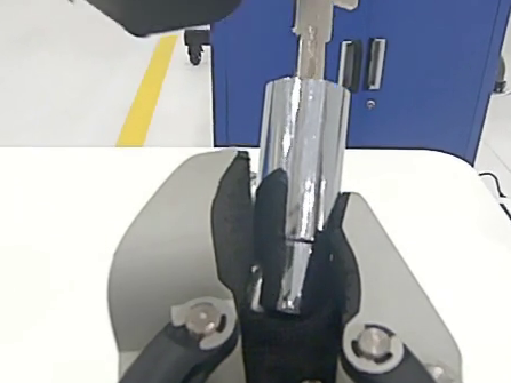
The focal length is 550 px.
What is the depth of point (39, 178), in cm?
56.7
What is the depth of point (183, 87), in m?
2.45
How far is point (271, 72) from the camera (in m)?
1.15
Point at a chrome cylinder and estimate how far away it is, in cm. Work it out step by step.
Position in the image: (306, 116)
Edge pixels: (285, 312), (309, 79)
Span in pixels = sqrt((309 - 285)^2 + (312 - 79)^2) = 234 px
Actual span ≈ 4.8 cm
Depth = focal length * actual span / span in pixels = 550 * 4.8 / 234 = 11.3 cm
